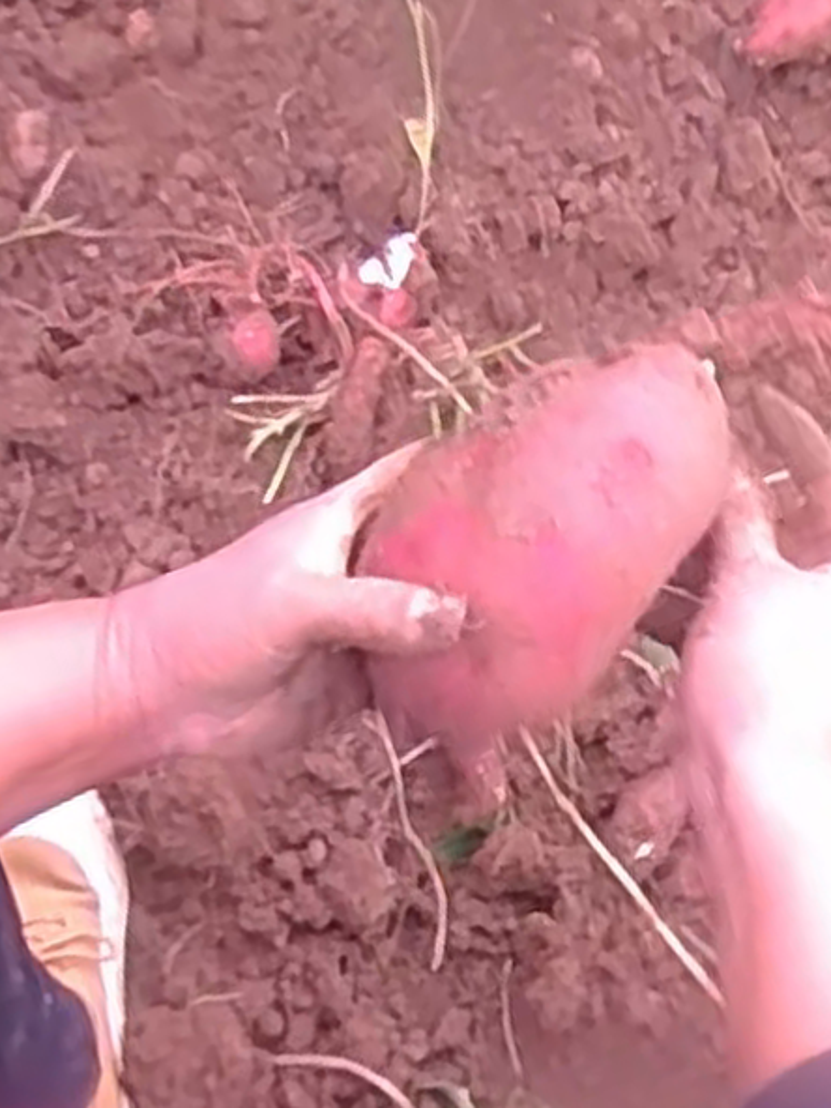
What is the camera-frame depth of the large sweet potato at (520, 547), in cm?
39.0
